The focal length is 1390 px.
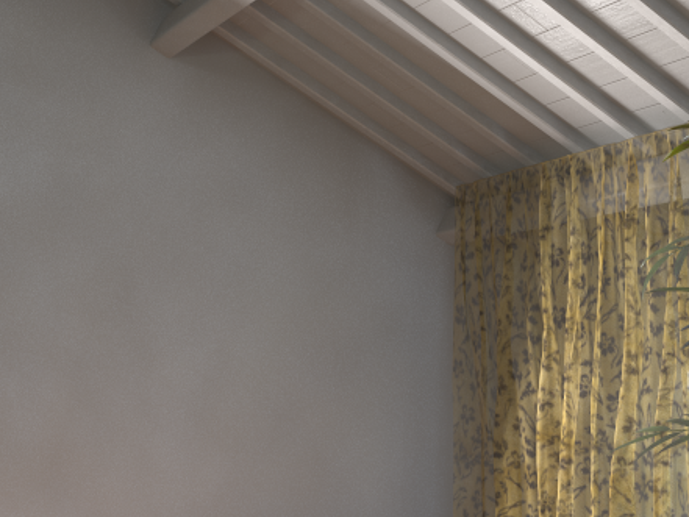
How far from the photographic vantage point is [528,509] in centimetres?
1603

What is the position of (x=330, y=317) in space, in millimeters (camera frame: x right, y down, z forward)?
(-79, 340, 7898)

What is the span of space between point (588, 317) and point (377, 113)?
969cm

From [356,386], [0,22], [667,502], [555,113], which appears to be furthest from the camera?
[667,502]

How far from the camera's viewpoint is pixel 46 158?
23.9 ft

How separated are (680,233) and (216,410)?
1616cm

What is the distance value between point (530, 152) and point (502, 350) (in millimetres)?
19279

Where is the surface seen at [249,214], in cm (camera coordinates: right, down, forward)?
(-53, -24, 774)

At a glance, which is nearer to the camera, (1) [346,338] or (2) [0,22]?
(2) [0,22]

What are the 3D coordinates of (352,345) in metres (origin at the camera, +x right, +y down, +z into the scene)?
(0.05, 0.50, 7.94)

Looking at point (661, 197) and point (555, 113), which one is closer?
point (555, 113)

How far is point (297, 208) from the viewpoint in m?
7.87

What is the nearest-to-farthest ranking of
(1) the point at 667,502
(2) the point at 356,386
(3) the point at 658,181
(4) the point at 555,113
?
(4) the point at 555,113 → (2) the point at 356,386 → (3) the point at 658,181 → (1) the point at 667,502

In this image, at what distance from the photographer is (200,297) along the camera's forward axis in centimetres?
757

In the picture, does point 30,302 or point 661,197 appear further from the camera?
point 661,197

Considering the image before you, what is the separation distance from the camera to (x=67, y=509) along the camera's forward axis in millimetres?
7141

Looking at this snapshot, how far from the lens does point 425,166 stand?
26.1ft

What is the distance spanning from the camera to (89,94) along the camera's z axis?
24.3 ft

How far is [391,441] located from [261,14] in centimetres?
255

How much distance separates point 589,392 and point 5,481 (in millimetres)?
10780

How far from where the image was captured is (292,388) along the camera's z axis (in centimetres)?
776

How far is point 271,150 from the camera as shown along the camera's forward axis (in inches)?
309

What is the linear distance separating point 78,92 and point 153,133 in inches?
17.6
